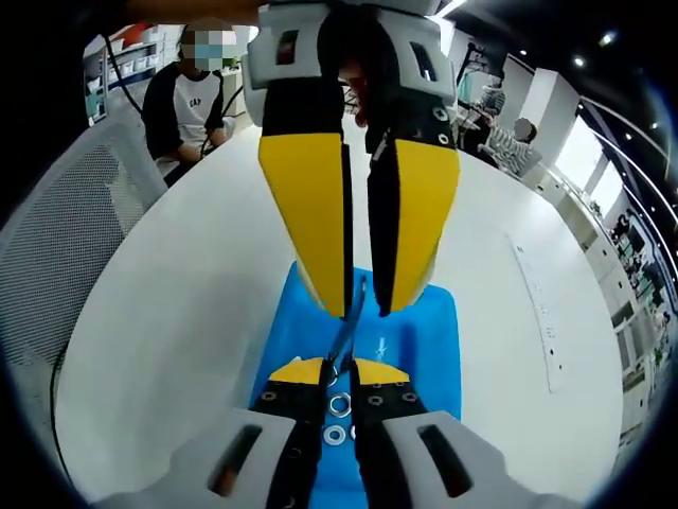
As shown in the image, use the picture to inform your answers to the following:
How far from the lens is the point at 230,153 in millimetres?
335

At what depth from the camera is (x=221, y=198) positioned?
25.3 cm

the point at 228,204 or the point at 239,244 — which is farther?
the point at 228,204

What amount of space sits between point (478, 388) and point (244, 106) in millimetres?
3800

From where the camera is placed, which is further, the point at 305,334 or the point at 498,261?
the point at 498,261

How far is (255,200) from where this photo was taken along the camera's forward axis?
0.261m

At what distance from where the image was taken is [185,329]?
0.147 meters

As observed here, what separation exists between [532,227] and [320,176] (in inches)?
23.56

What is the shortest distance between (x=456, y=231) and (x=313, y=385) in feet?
0.988

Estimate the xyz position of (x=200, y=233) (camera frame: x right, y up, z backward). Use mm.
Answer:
(-155, 27, -212)

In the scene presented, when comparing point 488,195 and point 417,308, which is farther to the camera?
point 488,195

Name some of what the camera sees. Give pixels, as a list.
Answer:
- tweezers (340, 343)

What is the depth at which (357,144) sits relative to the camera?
1.430ft

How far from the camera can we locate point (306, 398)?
6.9 cm

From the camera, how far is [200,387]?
122 millimetres

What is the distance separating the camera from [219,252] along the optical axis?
202 mm

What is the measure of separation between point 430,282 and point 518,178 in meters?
2.073

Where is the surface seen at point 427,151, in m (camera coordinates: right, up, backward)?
(0.023, 0.029, -0.052)
